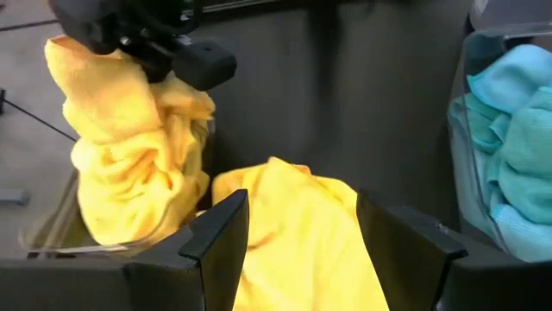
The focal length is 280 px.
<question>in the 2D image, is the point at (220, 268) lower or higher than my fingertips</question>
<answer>Lower.</answer>
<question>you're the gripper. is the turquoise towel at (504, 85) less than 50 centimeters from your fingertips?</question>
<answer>Yes.</answer>
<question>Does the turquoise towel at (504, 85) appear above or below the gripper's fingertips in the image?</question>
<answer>Above.</answer>
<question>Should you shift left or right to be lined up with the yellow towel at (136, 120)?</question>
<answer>Left.</answer>
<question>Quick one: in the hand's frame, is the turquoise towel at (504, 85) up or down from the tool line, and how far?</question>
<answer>Up 2.8 centimeters.</answer>
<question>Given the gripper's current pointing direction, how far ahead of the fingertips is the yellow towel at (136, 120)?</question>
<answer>Roughly 17.8 centimeters.</answer>
